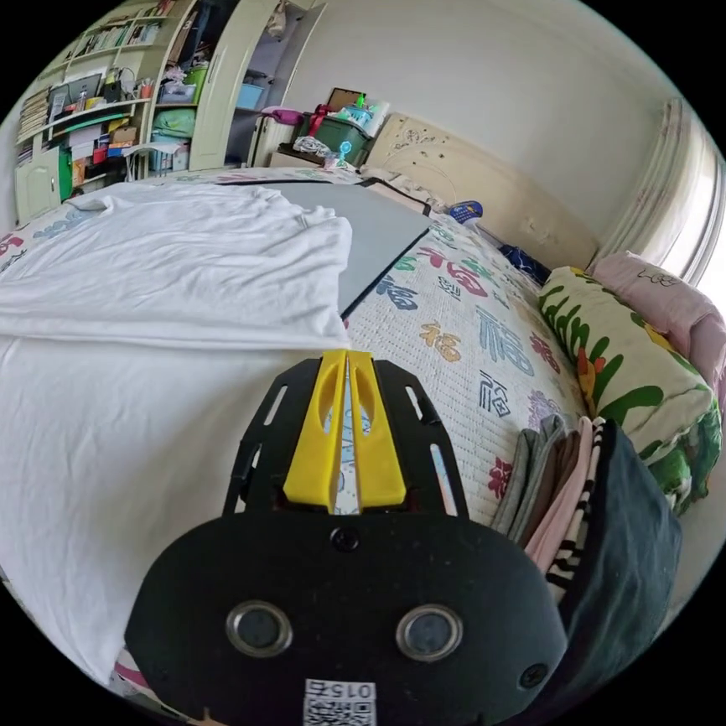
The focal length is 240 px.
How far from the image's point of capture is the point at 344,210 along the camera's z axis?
0.727 meters

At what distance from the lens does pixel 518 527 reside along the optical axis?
0.677ft

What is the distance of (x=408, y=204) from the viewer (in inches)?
58.45

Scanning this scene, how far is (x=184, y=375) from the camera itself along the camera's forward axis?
0.583 feet

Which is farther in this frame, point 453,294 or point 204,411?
point 453,294

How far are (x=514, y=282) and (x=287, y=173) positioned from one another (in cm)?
137.5

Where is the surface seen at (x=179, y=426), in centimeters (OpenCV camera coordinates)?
(-14.7, 5.2, 15.4)

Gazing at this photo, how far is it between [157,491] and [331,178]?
1.719 m

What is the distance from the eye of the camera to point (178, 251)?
268 mm

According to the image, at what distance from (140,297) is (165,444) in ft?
0.612

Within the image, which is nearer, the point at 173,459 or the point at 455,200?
the point at 173,459

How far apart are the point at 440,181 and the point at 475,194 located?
375 mm

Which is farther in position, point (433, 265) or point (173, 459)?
point (433, 265)

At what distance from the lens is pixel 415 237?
80.4 cm

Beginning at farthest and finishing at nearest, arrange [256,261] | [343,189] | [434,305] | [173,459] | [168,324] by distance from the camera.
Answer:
1. [343,189]
2. [434,305]
3. [256,261]
4. [168,324]
5. [173,459]

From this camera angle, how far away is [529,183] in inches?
64.79

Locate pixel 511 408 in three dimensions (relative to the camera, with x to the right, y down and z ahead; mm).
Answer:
(268, 81, 381)

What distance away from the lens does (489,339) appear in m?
0.506

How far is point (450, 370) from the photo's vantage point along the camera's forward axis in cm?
37.5

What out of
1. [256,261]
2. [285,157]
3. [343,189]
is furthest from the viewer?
[285,157]

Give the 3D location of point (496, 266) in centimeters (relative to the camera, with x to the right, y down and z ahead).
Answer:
(79.4, -56.1, 122.5)

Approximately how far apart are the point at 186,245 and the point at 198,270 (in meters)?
0.091

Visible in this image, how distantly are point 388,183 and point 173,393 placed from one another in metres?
2.177
